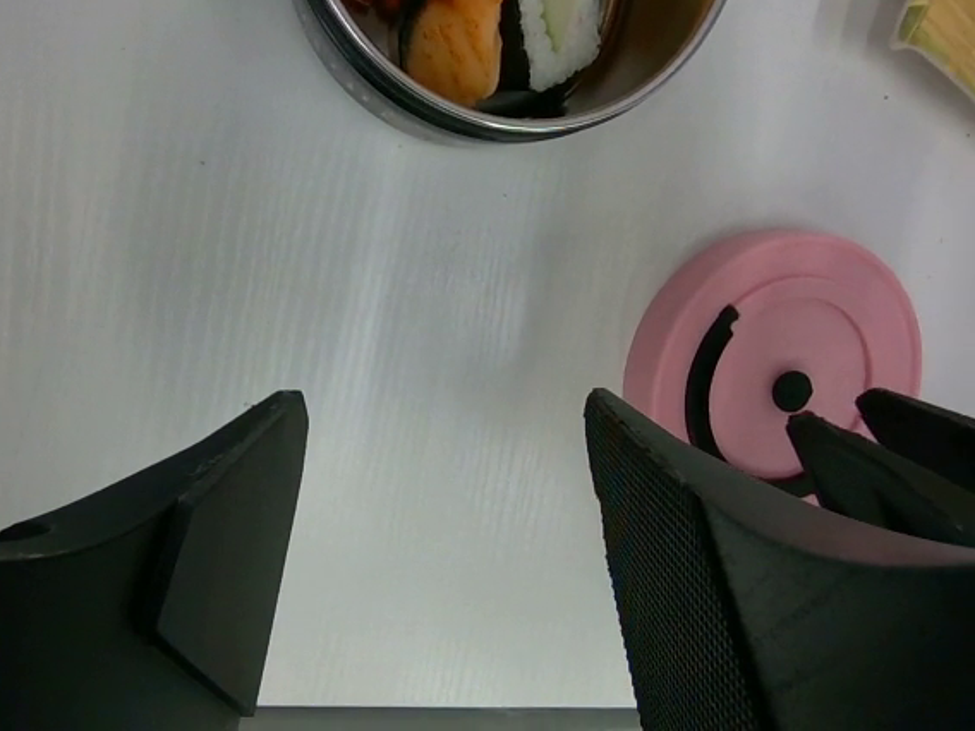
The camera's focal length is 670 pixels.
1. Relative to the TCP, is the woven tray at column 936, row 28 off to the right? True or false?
true
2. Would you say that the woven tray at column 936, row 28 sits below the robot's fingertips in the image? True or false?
false
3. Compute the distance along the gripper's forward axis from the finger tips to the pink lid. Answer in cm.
~8.3 centimeters
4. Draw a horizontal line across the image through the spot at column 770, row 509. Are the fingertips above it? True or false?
true
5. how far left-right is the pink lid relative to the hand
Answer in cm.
right: 14.9 centimeters
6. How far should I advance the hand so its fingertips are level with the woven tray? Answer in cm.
~14.9 centimeters
